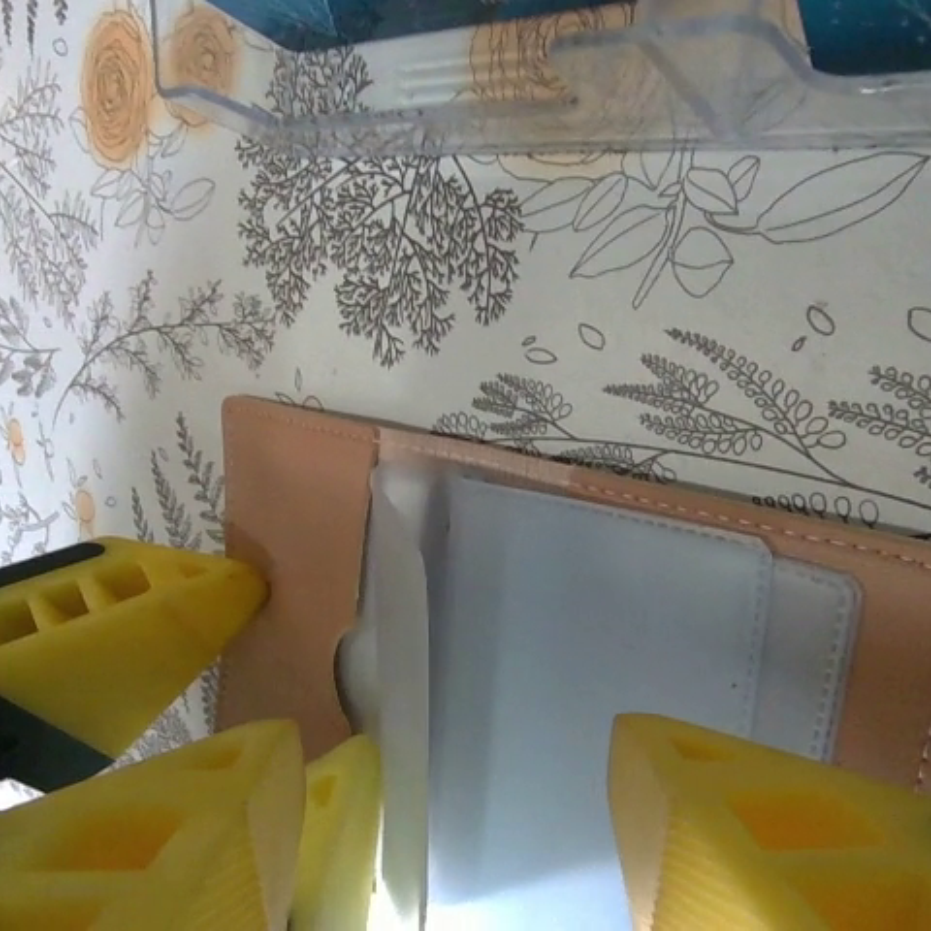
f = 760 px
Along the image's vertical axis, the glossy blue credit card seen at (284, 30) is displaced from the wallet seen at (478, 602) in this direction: up.
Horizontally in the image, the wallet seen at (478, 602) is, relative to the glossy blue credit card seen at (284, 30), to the right.
